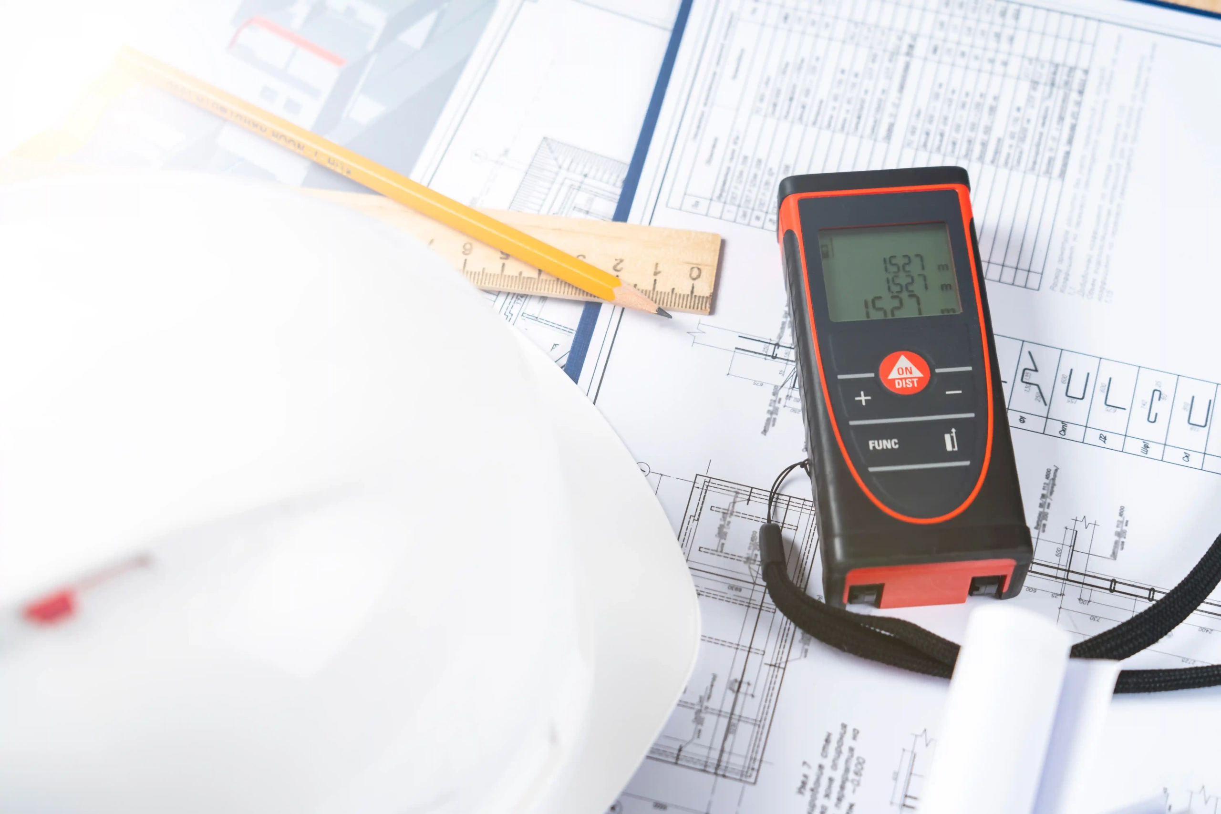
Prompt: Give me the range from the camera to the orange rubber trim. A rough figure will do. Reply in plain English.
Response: The orange rubber trim appears at a camera distance of 304 millimeters.

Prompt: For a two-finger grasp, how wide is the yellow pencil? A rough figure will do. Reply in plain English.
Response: Side to side, the width of the yellow pencil is about 7 millimeters.

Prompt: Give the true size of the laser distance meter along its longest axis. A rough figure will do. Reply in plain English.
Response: The overall length of the laser distance meter works out to 106 millimeters.

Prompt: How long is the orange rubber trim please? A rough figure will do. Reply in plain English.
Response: At its longest, the orange rubber trim measures roughly 89 millimeters.

